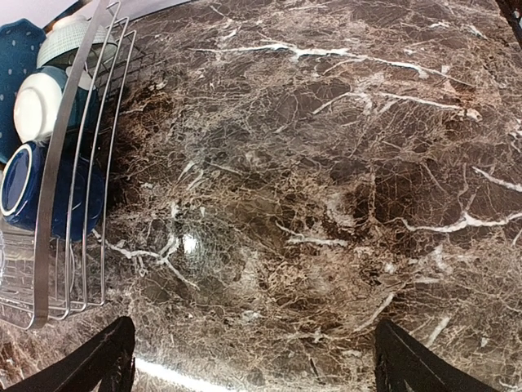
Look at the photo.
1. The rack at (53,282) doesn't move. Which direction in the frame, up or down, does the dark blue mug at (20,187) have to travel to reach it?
down
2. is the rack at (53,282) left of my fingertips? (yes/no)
yes
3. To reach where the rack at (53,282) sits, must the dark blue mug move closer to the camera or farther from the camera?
farther
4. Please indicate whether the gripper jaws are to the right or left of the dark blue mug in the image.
right
